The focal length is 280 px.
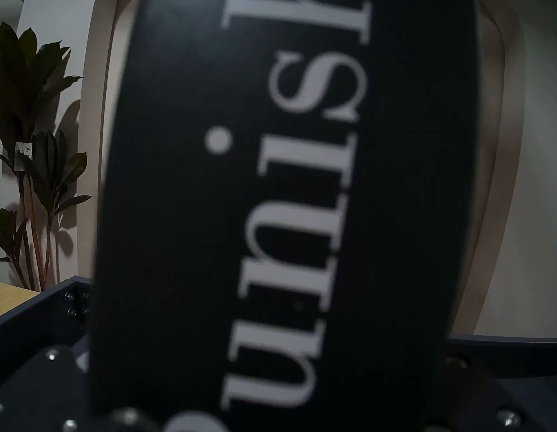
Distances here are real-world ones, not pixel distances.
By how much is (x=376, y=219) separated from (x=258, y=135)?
0.083ft

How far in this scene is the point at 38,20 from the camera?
1091 mm

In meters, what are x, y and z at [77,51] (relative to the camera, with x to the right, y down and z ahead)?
(-0.925, -0.782, 1.128)

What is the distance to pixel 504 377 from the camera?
0.917ft

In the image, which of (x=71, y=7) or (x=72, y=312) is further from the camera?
(x=71, y=7)

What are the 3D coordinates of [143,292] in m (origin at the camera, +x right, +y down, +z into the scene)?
(-0.025, 0.014, 0.049)

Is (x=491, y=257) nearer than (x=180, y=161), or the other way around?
(x=180, y=161)

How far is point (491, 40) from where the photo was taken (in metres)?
1.334

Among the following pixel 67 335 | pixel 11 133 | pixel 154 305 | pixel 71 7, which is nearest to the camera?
pixel 154 305

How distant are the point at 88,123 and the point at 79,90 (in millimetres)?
164

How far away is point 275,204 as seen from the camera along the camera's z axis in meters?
0.049

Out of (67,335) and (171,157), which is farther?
(67,335)

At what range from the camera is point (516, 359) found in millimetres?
276

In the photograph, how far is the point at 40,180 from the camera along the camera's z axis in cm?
109.1

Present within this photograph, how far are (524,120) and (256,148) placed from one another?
171.6cm

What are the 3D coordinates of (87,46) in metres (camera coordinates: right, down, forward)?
(-0.871, -0.799, 1.135)

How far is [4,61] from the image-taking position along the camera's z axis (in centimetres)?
83.0

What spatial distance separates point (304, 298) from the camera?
0.049 m

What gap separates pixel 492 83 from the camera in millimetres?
1368

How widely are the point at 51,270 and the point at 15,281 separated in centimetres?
33.7

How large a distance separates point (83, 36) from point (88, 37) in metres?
0.028

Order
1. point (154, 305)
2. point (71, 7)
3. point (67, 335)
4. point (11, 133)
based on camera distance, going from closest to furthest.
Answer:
point (154, 305) < point (67, 335) < point (11, 133) < point (71, 7)

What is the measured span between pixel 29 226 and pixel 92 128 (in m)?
0.587
